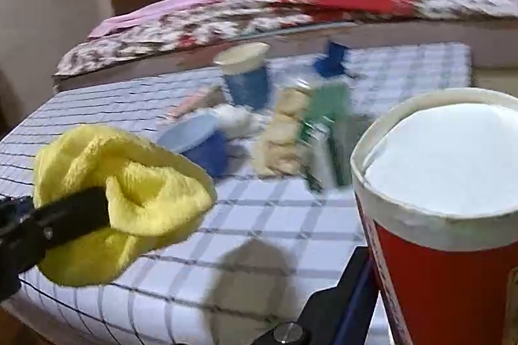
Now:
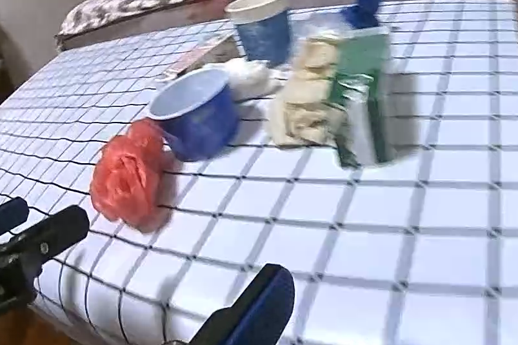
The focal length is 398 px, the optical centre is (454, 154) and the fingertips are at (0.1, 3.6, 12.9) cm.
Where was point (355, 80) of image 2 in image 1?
[319, 122]
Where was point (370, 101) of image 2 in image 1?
[330, 140]
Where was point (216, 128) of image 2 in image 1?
[209, 163]
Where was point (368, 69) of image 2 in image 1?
[329, 113]
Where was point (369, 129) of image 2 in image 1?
[330, 161]
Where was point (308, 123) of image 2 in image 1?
[284, 158]
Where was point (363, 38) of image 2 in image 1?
[328, 87]
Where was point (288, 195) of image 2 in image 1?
[269, 215]
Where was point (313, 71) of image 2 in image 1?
[287, 115]
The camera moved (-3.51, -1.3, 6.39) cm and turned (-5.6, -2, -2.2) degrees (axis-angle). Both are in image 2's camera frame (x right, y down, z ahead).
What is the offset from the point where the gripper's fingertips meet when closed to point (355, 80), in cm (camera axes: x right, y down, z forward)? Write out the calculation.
Same point in image 1: (319, 122)
Lens distortion: too large to triangulate
Estimated depth ≈ 25.5 cm
Right of the camera ≈ -6.5 cm
Down from the camera ≈ -4.9 cm
From the fingertips = (right, down, depth) − fingertips = (-6.5, -4.9, 25.5) − (0.1, 3.6, 12.9) = (-6.6, -8.5, 12.6) cm
Would closing now pinch that exact spot? no
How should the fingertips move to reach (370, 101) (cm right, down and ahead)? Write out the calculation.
Same point in image 1: (330, 140)
Lens distortion: too large to triangulate
Estimated depth ≈ 23.9 cm
Right of the camera = (x − centre x) × depth ÷ focal length = (370 − 454) × 23.9 ÷ 398 = -5.0 cm
Down from the camera = (y − centre y) × depth ÷ focal length = (101 − 154) × 23.9 ÷ 398 = -3.2 cm
From the fingertips = (right, down, depth) − fingertips = (-5.0, -3.2, 23.9) − (0.1, 3.6, 12.9) = (-5.1, -6.8, 11.0) cm
Would closing now pinch that exact spot? no
